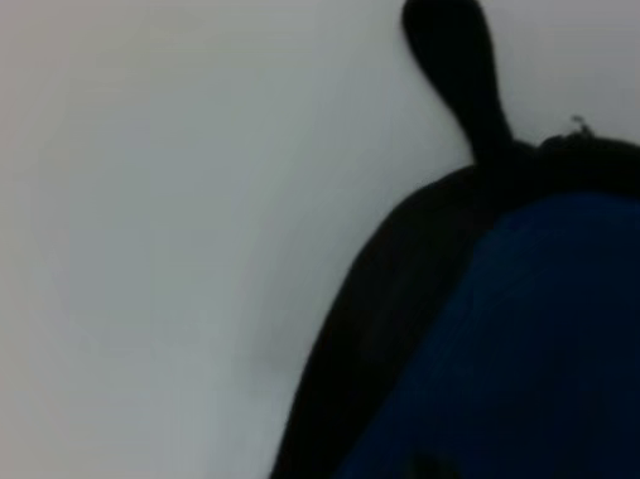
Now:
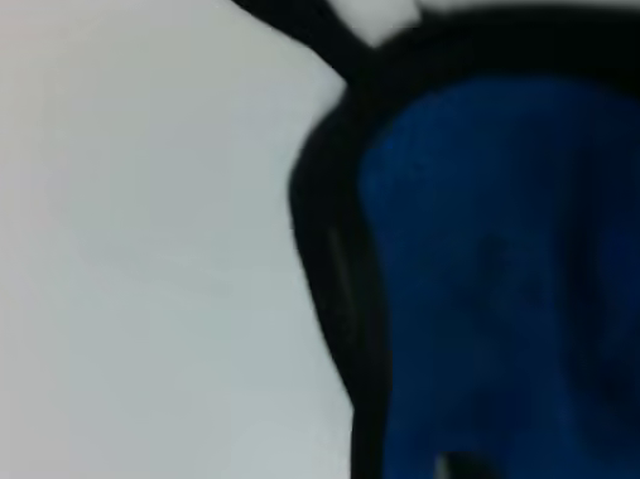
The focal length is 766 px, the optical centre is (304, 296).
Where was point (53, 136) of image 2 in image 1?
out of view
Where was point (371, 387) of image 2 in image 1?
out of view
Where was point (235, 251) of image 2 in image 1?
[117, 398]
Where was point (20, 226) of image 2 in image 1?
out of view
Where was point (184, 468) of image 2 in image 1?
out of view
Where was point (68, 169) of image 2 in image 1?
out of view
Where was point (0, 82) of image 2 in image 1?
out of view
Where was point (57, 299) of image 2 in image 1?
out of view
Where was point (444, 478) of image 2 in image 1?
on the gripper
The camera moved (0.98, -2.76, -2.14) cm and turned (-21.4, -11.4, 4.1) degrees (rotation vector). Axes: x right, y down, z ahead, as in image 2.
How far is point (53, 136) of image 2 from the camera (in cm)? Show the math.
Same point in image 1: out of view, so can't triangulate
Depth: about 18.0 cm
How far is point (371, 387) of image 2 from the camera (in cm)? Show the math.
Same point in image 1: out of view, so can't triangulate
Depth: about 18.6 cm
